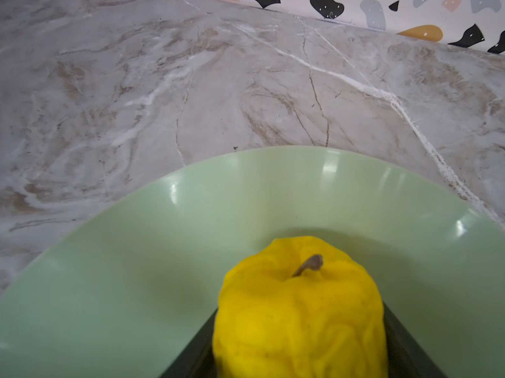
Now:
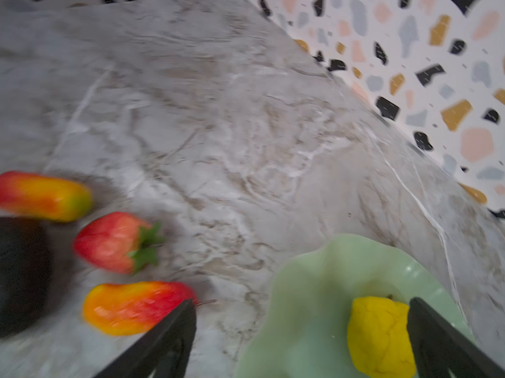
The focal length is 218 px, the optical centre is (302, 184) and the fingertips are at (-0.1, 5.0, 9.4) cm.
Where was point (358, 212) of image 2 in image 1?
[249, 139]
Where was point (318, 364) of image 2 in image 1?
out of view
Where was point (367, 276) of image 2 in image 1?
[262, 229]
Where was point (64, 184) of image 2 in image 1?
out of view
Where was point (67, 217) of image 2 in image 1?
out of view
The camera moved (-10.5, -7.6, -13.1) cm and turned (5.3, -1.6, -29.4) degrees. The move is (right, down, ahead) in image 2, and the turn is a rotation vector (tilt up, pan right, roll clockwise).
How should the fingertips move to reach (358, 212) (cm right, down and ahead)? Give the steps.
In image 1: (249, 139)
Lens distortion: small
Without the rotation = (249, 139) rotated by (-5.3, 1.6, 29.4) degrees = (279, 141)
Disparity in x = 279 - 358 = -79 px
Pixels from centre = 279 - 302 = -23 px
Depth = (focal length * move right - pixels from centre * move ahead) / disparity = (218 * (-10.5) - (-23) * (-13.1)) / (-79) = (-2289 - 301.3) / (-79) = -2590.3 / (-79) = 32.8 cm
Right of the camera ~ 8.4 cm
Down from the camera ~ 4.0 cm
From the fingertips = (right, down, depth) - fingertips = (8.4, 4.0, 32.8) - (-0.1, 5.0, 9.4) = (8.5, -1.0, 23.4) cm
Between the fingers? no
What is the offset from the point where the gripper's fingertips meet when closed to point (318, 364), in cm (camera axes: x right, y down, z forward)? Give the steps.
In image 1: out of view, so can't triangulate
Depth ~ 21.7 cm
Right of the camera ~ 1.6 cm
Down from the camera ~ 16.8 cm
From the fingertips = (right, down, depth) - fingertips = (1.6, 16.8, 21.7) - (-0.1, 5.0, 9.4) = (1.7, 11.8, 12.3) cm
Between the fingers? no
